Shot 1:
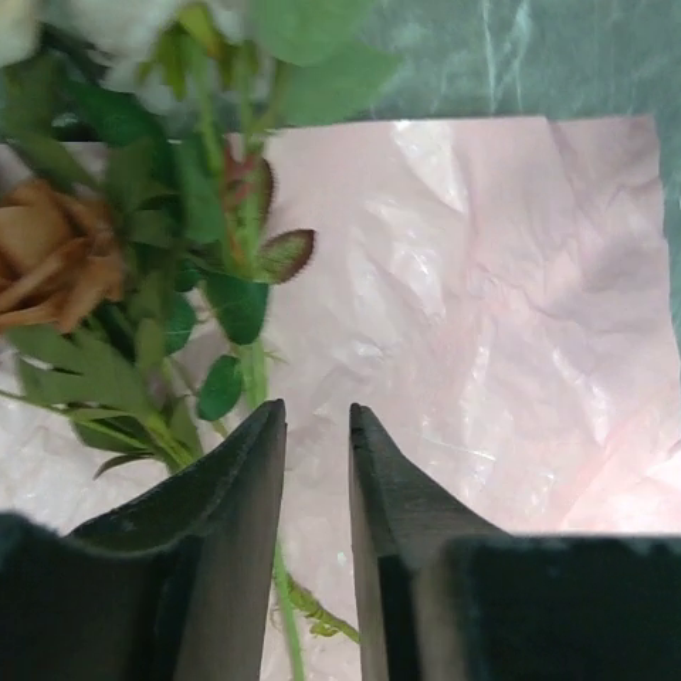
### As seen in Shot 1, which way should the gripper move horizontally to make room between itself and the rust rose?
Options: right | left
right

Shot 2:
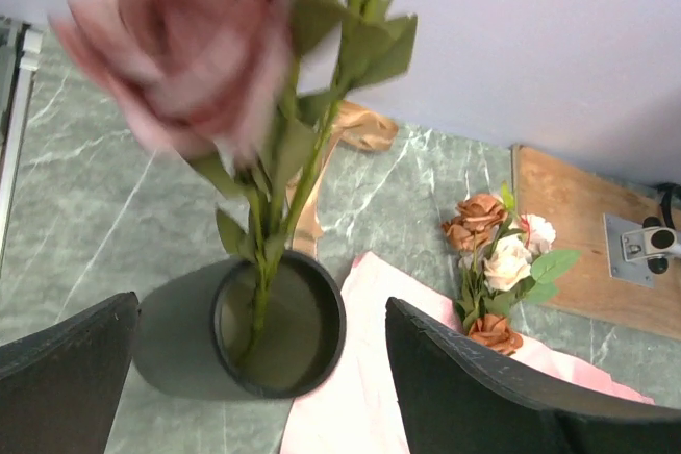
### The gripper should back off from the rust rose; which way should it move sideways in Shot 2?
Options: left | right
left

